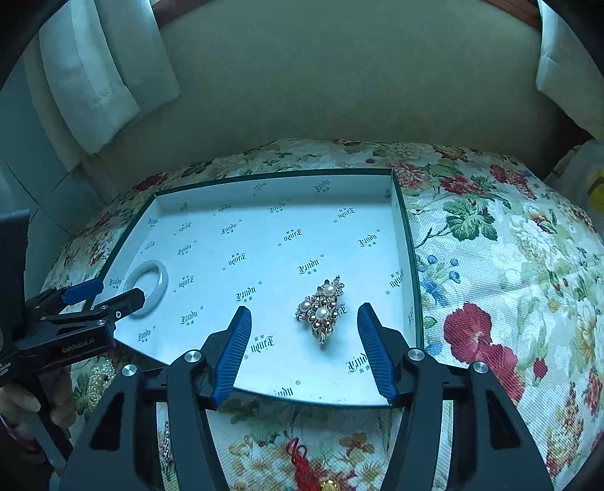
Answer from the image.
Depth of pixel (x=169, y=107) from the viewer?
about 14.9 inches
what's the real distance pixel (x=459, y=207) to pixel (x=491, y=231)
about 1.8 inches
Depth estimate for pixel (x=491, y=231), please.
about 7.4 inches
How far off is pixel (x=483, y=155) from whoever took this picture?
about 12.3 inches
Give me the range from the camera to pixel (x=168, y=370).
about 2.5 inches
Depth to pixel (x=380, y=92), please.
about 13.6 inches
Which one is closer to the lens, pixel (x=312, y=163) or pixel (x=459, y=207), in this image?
pixel (x=459, y=207)
